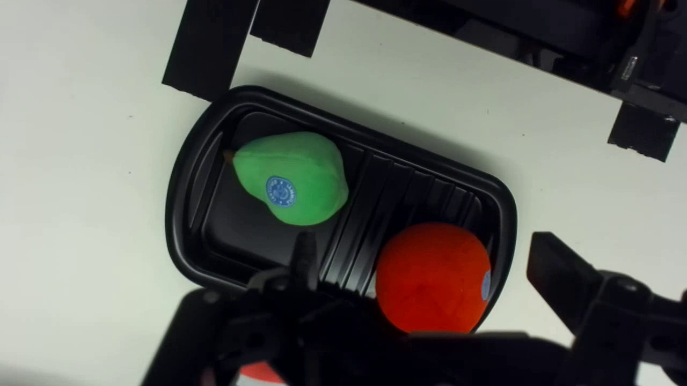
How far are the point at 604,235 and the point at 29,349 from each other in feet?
1.599

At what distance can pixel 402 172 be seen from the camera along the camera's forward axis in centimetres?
30.8

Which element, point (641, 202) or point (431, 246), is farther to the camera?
point (641, 202)

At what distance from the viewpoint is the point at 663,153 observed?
31.5 centimetres

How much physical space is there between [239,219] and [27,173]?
17.1cm

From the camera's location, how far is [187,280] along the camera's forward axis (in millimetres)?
326

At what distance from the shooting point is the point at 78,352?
332mm

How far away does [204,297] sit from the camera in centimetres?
10.6

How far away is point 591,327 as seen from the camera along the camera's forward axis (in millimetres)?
90

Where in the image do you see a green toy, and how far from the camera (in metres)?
(292,180), 0.251 metres

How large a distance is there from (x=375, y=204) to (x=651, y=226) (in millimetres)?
228

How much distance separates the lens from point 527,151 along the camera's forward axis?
31.3 cm

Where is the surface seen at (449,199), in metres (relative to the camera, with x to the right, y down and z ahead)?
(0.082, 0.004, 0.309)

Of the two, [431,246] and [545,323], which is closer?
[431,246]

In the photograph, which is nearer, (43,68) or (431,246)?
(431,246)

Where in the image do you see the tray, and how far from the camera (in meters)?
[176,214], 0.295 meters

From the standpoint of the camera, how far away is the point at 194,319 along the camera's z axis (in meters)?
0.099

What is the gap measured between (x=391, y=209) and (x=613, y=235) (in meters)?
0.185

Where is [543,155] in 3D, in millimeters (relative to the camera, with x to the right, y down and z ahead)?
(158, -31, 313)
